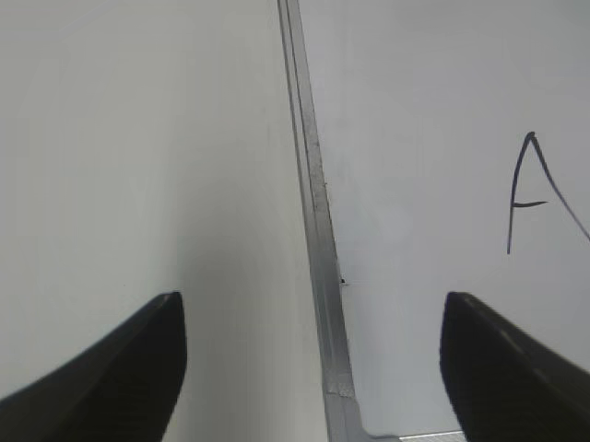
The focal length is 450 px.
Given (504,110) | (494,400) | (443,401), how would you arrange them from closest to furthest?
(494,400)
(443,401)
(504,110)

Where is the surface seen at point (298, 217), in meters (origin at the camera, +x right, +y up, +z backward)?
(0.002, -0.009, -0.331)

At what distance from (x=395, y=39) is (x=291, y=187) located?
0.156 m

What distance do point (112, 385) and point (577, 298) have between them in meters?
0.309

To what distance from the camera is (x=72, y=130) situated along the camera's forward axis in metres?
0.367

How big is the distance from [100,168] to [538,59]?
0.356 m

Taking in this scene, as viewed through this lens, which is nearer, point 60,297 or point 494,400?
point 494,400

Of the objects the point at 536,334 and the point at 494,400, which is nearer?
the point at 494,400

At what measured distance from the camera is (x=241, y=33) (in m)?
0.392

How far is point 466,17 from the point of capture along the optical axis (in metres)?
0.382

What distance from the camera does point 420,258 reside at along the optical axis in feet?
1.029

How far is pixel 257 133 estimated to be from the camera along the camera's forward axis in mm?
357

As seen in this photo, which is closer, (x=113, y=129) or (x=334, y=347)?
(x=334, y=347)

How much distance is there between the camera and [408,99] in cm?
35.7

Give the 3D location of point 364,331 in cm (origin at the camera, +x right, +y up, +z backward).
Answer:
(4.6, -8.3, -29.9)

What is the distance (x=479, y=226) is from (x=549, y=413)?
26.5 cm

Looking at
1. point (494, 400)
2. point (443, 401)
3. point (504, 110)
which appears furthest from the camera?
point (504, 110)

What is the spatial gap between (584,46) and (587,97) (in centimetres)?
4.8

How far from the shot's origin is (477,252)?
31.3 centimetres

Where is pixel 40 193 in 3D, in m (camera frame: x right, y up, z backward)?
(-0.194, 0.009, -0.348)

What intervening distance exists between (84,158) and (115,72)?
0.082 meters

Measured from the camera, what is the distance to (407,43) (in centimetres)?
37.6

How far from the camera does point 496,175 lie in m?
0.331
